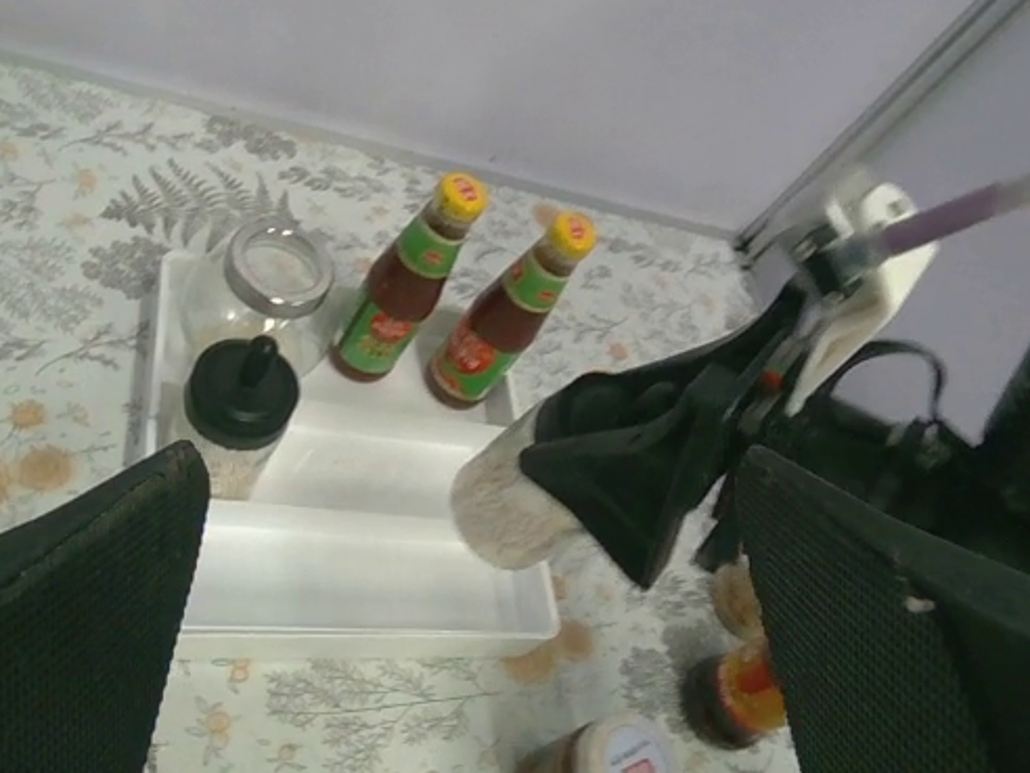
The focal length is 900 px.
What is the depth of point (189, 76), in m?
0.774
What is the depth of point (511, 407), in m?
0.691
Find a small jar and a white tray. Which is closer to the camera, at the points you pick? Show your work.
Small jar: at (239, 394), depth ≈ 49.8 cm
White tray: at (338, 572), depth ≈ 58.9 cm
Compare the depths: 49.8 < 58.9
Closer to the camera: small jar
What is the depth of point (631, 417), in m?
0.406
